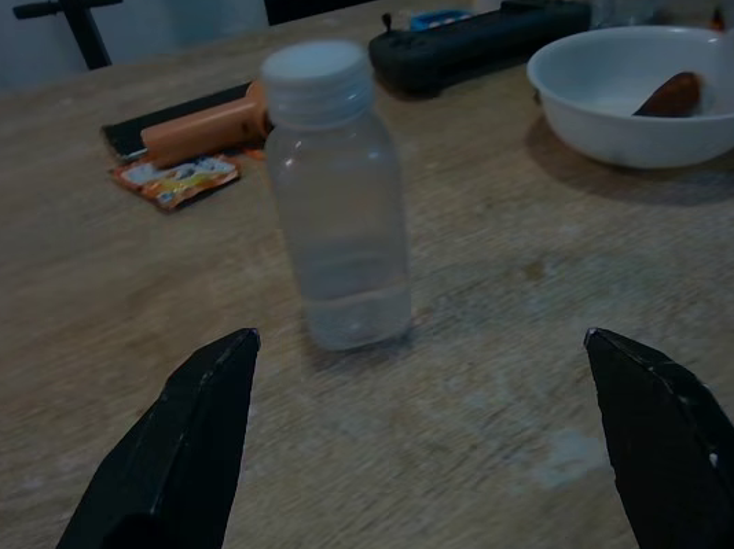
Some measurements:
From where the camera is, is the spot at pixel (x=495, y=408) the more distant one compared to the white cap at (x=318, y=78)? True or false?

true

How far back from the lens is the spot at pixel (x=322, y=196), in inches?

8.2 in

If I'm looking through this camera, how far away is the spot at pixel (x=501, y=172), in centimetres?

37.7 cm

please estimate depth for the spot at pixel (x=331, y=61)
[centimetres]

19.0 cm

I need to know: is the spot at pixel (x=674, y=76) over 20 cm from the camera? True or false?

true

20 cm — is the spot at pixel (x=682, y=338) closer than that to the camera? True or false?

false

